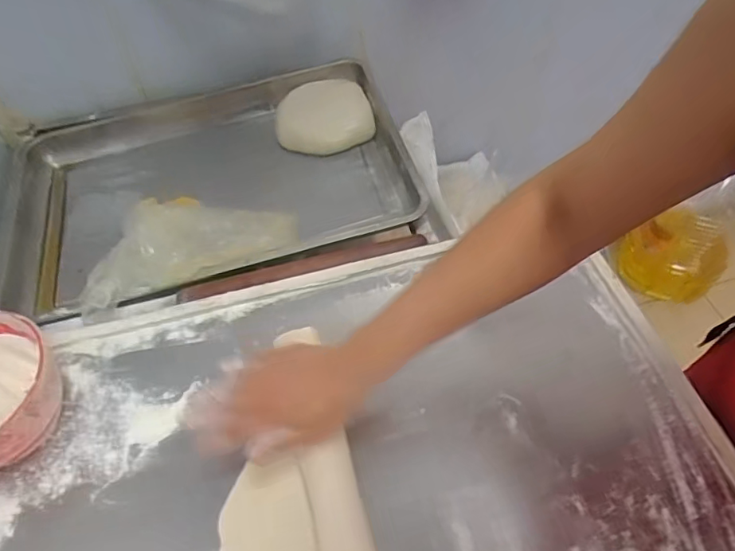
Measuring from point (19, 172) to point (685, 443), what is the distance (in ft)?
3.14

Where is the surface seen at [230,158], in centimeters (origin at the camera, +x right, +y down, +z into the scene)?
(-21.8, -18.7, 84.4)

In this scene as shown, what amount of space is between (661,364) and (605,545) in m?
0.20

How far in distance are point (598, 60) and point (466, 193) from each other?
1.578 feet

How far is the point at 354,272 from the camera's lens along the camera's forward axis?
645mm

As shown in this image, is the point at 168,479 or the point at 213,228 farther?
the point at 213,228

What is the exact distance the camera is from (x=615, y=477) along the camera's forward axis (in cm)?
49.3

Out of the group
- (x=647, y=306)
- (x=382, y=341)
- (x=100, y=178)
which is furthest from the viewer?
(x=647, y=306)

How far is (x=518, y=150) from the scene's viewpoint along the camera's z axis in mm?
1289

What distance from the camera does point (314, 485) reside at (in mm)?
474

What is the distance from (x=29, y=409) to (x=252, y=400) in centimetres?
20.6

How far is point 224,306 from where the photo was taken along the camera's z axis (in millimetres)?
619

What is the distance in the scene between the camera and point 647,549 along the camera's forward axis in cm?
45.8

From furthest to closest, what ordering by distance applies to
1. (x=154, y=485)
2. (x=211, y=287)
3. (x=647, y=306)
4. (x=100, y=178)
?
(x=647, y=306)
(x=100, y=178)
(x=211, y=287)
(x=154, y=485)

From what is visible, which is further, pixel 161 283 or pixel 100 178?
pixel 100 178

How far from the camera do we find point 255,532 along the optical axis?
1.521 feet

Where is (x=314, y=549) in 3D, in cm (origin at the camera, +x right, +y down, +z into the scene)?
(-4.6, 23.6, 45.9)

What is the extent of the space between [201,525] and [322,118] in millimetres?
607

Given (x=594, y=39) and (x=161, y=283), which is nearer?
(x=161, y=283)

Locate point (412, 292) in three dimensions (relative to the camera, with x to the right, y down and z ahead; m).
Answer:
(0.037, 0.014, 0.434)

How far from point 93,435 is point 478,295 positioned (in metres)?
0.41

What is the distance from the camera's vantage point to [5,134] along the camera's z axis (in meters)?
0.86

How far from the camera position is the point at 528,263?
424 mm
